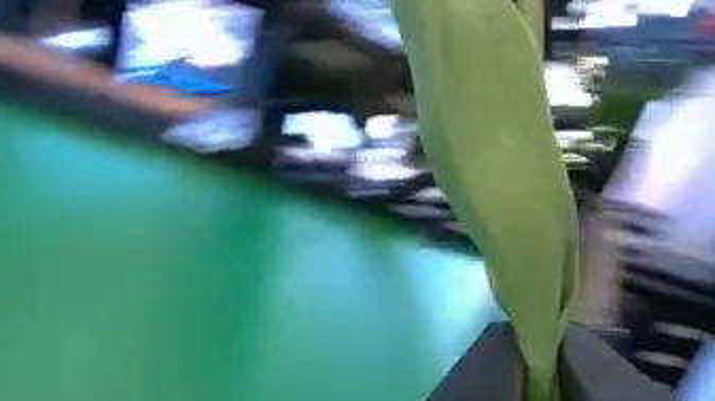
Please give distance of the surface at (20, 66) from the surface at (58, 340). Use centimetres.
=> Approx. 41.7 centimetres.
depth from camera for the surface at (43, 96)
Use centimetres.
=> Approx. 76.7 centimetres.
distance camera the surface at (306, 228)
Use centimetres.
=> Approx. 69.7 centimetres.
